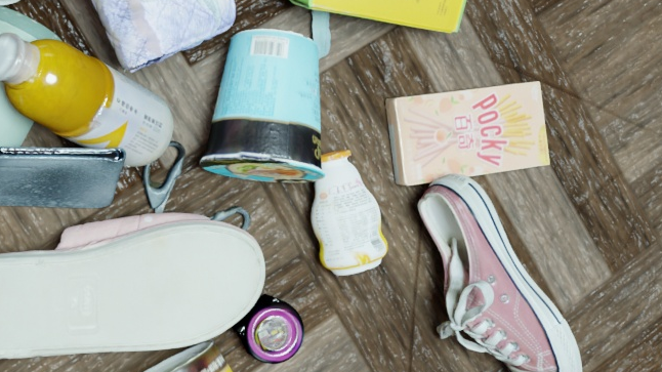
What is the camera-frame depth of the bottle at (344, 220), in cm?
85.3
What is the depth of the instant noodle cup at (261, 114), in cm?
82.7
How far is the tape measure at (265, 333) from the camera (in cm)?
84.3
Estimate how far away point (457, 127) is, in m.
0.897
